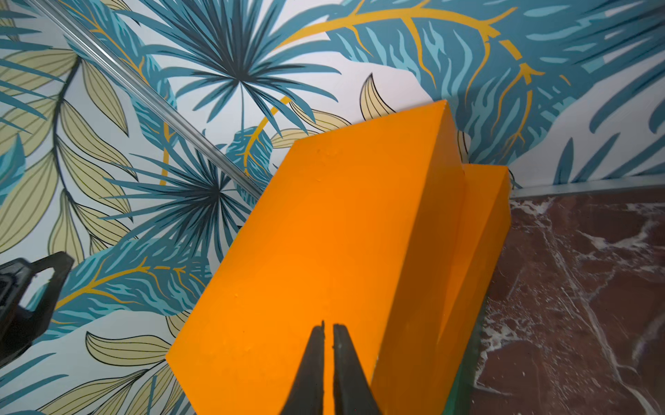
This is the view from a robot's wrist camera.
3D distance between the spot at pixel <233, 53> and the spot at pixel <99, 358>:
72.4 cm
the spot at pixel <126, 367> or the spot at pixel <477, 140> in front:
the spot at pixel <477, 140>
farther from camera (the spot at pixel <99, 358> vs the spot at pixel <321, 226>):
the spot at pixel <99, 358>
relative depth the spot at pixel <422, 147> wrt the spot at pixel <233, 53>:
-27.3 cm
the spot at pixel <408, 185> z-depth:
20.8 cm
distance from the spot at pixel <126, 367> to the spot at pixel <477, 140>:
95.8 cm
